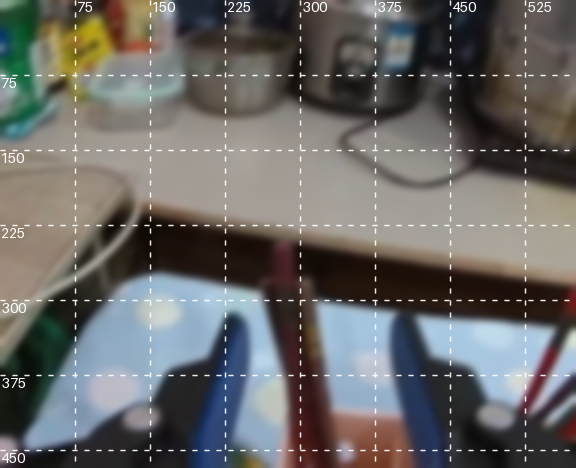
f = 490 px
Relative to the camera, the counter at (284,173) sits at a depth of 0.637 meters.
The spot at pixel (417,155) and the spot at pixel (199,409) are 0.678 meters apart.
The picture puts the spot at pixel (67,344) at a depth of 0.639 meters.
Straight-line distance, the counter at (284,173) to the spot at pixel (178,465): 0.578 meters.
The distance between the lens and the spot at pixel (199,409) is 0.083 meters.
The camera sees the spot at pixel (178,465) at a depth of 0.072 meters.
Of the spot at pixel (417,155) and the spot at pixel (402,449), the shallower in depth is the spot at pixel (402,449).
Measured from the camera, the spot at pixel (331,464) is 0.244 meters away.
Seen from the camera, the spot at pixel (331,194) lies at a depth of 0.608 meters.
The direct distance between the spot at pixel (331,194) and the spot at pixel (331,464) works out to 0.405 meters.
